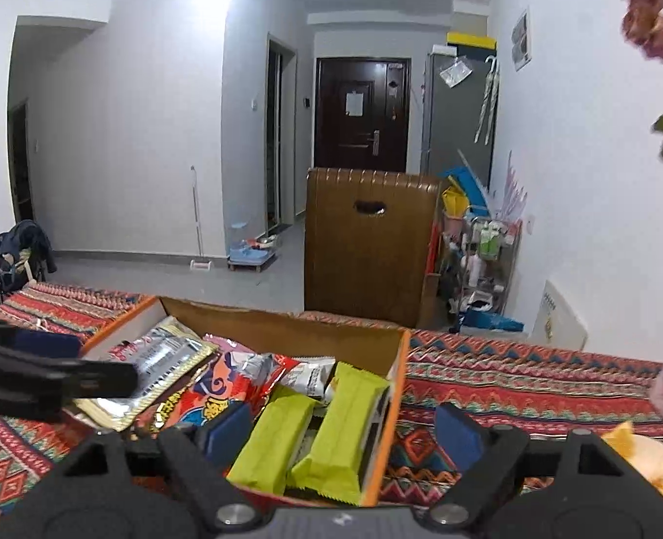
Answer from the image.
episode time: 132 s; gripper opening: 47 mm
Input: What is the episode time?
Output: 132 s
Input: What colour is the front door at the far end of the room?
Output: Dark brown
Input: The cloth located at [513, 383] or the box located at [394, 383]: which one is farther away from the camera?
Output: The cloth
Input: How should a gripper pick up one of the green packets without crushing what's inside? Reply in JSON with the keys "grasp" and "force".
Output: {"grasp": "close the jaws across the narrow width near the middle of the packet", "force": "light, just enough to stop it slipping"}
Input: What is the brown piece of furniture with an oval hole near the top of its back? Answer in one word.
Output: Chair
